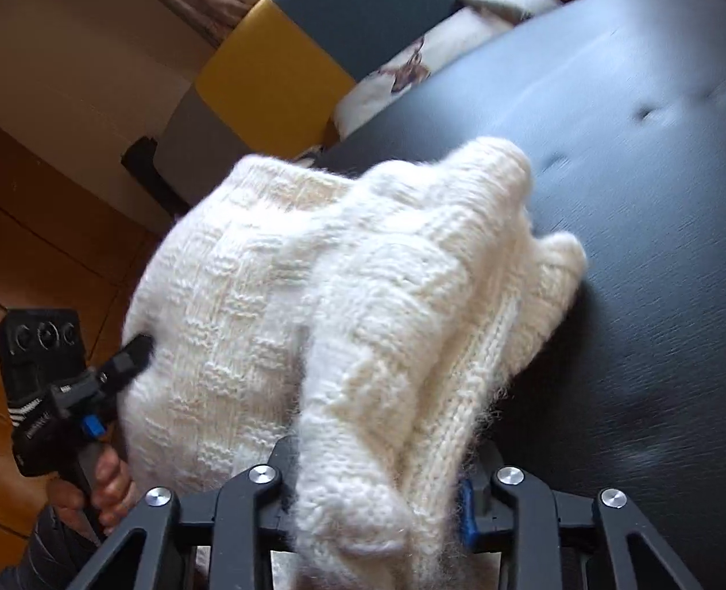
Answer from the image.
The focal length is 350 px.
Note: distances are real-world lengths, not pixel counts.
distance from the point at [167, 49] to the point at [560, 498] is roughly 154.1 cm
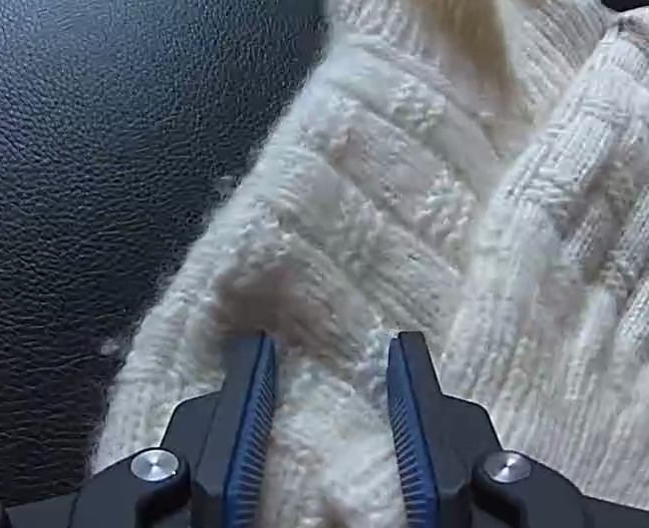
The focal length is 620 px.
distance from the cream knit sweater at [596, 188] to the point at [442, 451] is roughly 10.6 cm
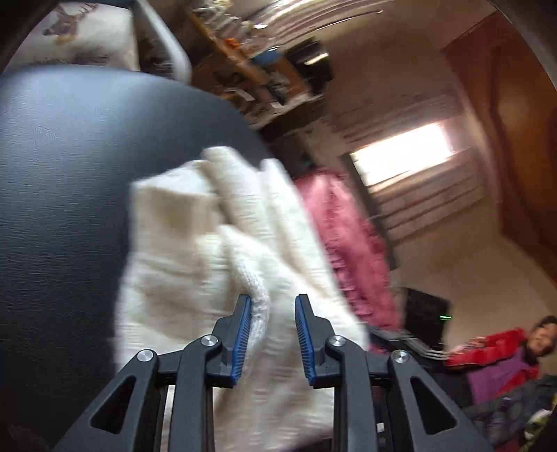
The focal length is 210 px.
distance from the point at [322, 79] to the pink cloth at [348, 243] is roughly 201.9 cm
